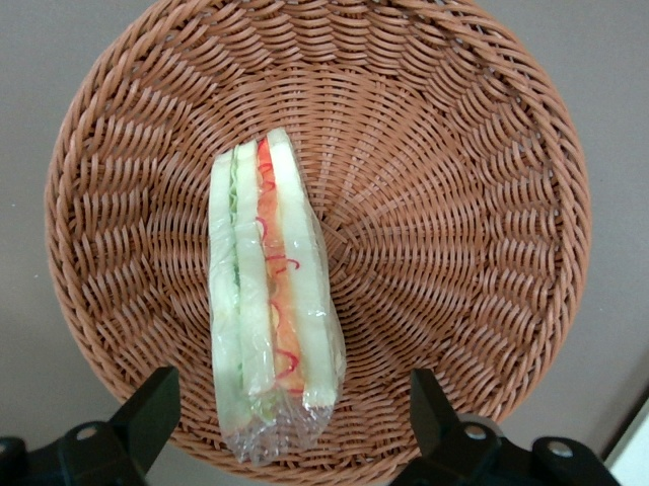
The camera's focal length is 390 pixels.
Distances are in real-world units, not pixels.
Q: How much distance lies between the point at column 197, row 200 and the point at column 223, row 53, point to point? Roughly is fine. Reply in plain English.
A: Measured point to point, the point at column 197, row 200 and the point at column 223, row 53 are 9 cm apart.
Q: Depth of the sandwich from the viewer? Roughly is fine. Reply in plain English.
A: By my estimate, the sandwich is 17 cm from the camera.
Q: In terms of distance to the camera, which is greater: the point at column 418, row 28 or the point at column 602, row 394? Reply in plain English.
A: When the point at column 418, row 28 and the point at column 602, row 394 are compared by camera distance, the farther is the point at column 602, row 394.
